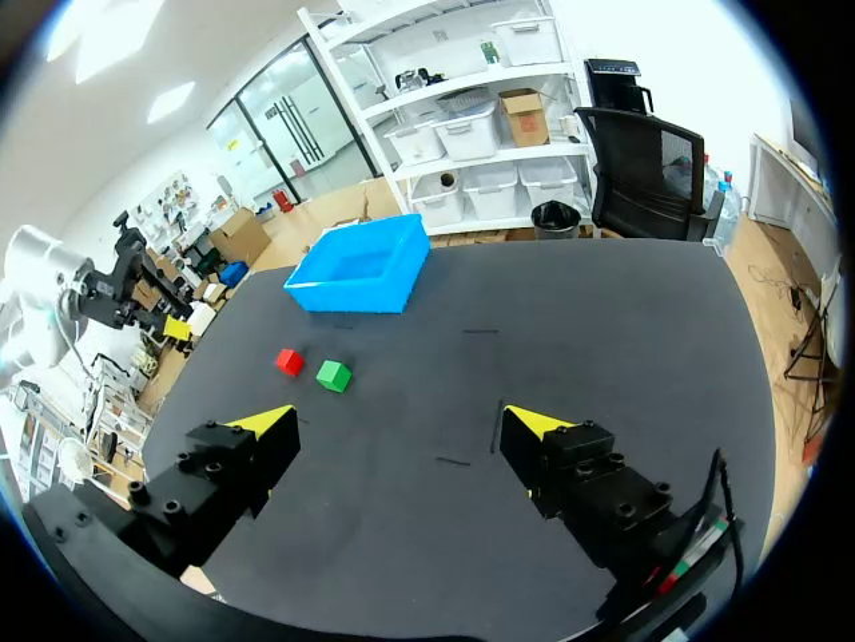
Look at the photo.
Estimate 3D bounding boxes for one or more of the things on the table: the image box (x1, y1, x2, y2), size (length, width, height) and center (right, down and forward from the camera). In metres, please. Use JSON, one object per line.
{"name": "green cube", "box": [317, 360, 351, 393], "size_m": [0.035, 0.030, 0.027], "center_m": [-0.121, 0.077, 0.356]}

